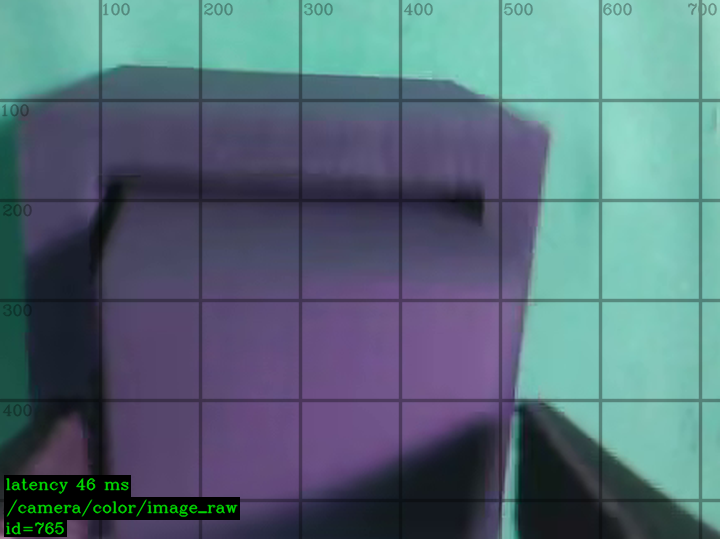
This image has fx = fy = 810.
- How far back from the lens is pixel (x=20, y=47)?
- 19.5 centimeters
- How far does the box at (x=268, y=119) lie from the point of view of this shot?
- 12.6 centimeters
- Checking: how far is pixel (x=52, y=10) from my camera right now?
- 19.4 centimeters
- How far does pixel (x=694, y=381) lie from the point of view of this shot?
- 23.1 centimeters
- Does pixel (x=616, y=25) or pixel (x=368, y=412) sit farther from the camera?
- pixel (x=616, y=25)
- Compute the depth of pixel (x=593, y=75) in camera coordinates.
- 20.9 centimeters
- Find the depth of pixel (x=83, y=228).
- 12.5 centimeters
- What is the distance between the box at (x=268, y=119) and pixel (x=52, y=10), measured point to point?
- 10.0 centimeters
